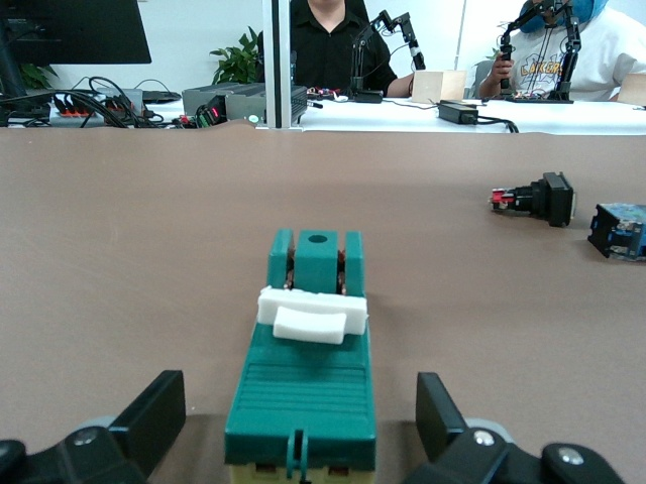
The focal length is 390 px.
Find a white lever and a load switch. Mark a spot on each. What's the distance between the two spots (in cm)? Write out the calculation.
White lever: at (311, 315), depth ≈ 13.6 cm
Load switch: at (303, 388), depth ≈ 12.4 cm
Gap across the image ≈ 2.2 cm
Depth gap = 13.6 − 12.4 = 1.2 cm
Distance = √(gap across the image² + depth gap²) = √(2.2² + 1.2²) = 2.5 cm
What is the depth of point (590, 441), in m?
0.14
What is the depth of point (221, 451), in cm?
13.7
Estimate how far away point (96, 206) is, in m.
0.34
